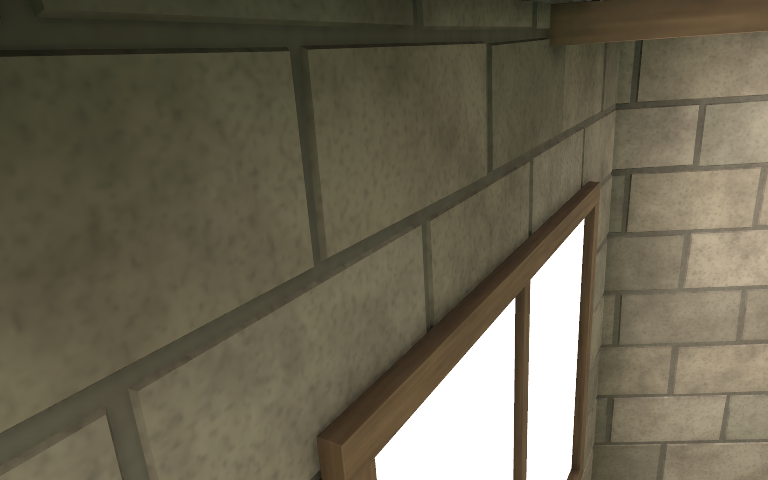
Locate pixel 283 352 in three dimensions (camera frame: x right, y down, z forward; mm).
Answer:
(-84, 94, 458)

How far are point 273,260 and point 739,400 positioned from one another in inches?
80.30

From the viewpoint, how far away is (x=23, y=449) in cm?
29.3

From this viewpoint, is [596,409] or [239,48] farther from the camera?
[596,409]

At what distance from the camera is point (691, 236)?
5.638ft

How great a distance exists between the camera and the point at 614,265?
1.76m

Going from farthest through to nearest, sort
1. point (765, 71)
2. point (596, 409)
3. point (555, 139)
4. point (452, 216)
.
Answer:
point (596, 409), point (765, 71), point (555, 139), point (452, 216)

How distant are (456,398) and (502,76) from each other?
472 mm

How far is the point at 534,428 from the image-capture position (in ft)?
3.87

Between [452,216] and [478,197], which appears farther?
[478,197]

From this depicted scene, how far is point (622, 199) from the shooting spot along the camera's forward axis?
168.9 cm

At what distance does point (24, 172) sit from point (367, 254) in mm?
328

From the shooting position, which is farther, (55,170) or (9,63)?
(55,170)

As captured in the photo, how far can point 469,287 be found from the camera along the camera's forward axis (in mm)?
790

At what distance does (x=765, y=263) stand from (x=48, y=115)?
2.01m

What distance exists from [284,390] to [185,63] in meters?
0.27

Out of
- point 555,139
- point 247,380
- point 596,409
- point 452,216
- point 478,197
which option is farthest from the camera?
point 596,409

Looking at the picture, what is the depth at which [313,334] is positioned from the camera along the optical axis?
0.49 m

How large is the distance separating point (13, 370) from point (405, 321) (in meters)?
0.42

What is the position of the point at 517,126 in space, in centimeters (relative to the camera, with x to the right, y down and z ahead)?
(21.6, -18.4, 88.4)

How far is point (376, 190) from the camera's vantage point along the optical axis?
1.800 feet

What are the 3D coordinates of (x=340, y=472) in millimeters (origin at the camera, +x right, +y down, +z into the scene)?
(-40, 215, 505)

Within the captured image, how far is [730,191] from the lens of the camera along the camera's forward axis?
166.4 cm
